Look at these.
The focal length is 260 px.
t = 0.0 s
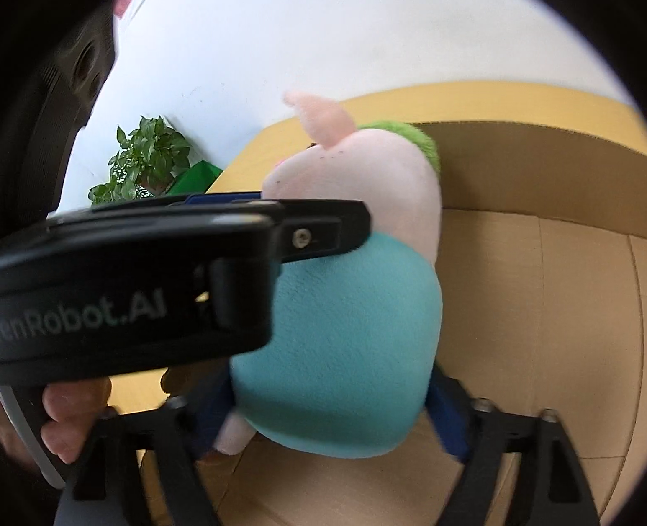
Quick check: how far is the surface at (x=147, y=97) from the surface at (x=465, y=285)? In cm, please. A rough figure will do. approximately 109 cm
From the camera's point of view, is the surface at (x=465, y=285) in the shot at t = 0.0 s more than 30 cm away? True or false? false
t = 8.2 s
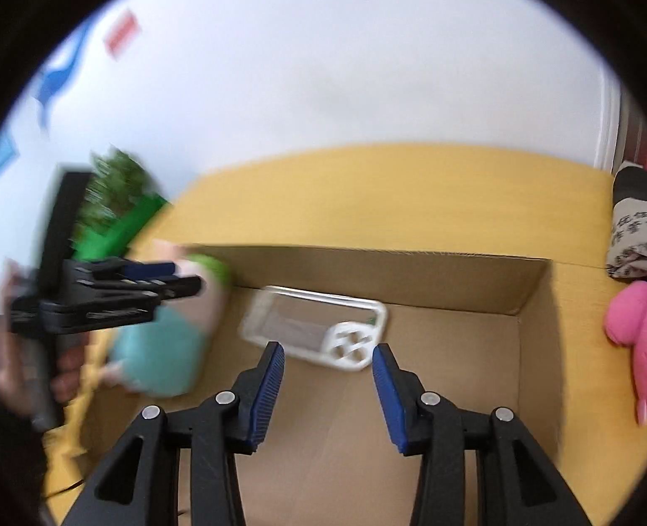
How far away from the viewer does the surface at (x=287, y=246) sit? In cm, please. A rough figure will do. approximately 25 cm
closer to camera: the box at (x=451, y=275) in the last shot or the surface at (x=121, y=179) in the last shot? the box at (x=451, y=275) in the last shot
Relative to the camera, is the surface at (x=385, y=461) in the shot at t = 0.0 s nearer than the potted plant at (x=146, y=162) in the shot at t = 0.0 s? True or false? true
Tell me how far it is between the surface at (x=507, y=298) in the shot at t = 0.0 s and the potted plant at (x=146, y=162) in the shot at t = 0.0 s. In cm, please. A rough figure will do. approximately 99 cm
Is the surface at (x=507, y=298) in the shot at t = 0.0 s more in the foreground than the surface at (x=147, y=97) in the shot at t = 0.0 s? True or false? true
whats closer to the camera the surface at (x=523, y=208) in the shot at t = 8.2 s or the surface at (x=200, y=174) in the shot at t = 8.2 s the surface at (x=523, y=208) in the shot at t = 8.2 s
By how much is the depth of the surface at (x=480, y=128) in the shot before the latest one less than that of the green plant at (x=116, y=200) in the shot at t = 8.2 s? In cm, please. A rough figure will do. 70 cm
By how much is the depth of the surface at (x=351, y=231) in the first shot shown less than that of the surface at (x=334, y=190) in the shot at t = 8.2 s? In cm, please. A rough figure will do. 41 cm
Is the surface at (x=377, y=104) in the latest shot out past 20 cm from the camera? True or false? true
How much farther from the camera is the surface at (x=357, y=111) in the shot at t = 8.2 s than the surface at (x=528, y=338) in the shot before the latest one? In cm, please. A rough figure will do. 47 cm
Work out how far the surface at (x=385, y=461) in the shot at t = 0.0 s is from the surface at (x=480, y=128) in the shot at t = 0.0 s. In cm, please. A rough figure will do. approximately 22 cm
